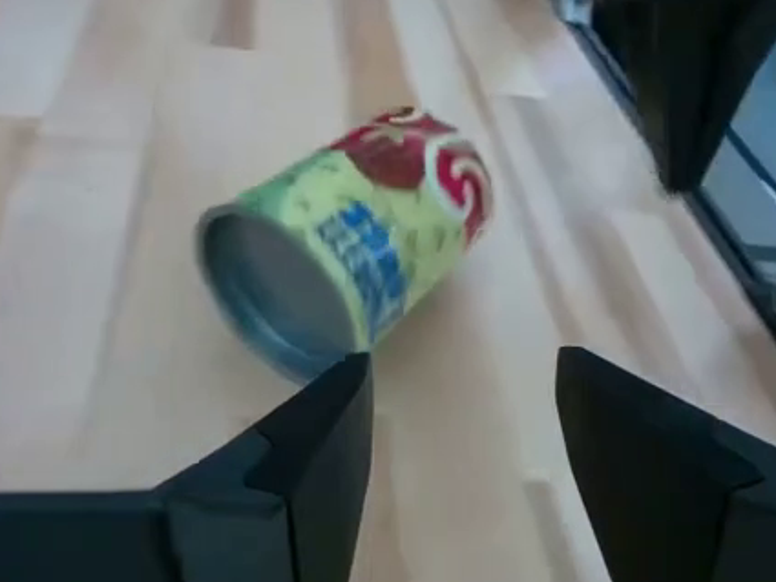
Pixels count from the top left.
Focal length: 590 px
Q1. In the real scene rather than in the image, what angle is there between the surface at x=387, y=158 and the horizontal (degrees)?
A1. 3

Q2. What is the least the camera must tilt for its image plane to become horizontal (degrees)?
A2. 42

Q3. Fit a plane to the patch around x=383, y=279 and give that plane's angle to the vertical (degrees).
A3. 37

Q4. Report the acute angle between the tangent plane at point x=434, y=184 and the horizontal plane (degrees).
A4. 33

